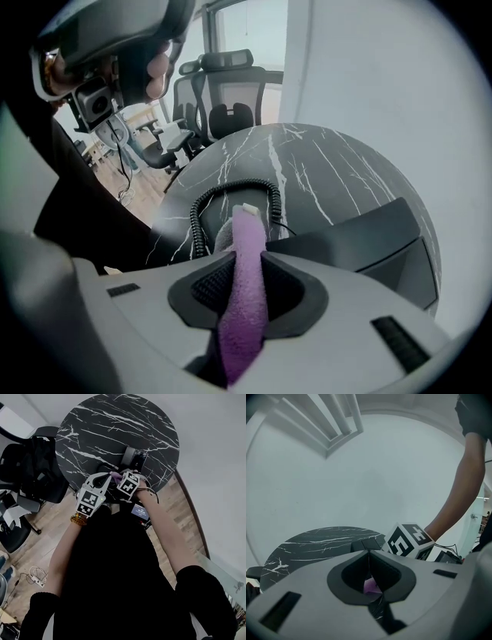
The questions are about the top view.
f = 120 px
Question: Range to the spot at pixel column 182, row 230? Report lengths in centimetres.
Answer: About 16.2 cm from the camera.

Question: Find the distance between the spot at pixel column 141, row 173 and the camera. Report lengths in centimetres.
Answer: It's roughly 136.9 cm from the lens.

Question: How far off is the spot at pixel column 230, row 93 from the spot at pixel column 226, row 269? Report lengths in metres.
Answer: Around 0.959 m, point to point.

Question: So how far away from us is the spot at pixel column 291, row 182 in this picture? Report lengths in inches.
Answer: The spot at pixel column 291, row 182 sits about 8.6 in away.

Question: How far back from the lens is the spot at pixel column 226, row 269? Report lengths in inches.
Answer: It's 3.4 in away.

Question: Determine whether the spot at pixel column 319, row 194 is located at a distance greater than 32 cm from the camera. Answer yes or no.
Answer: no

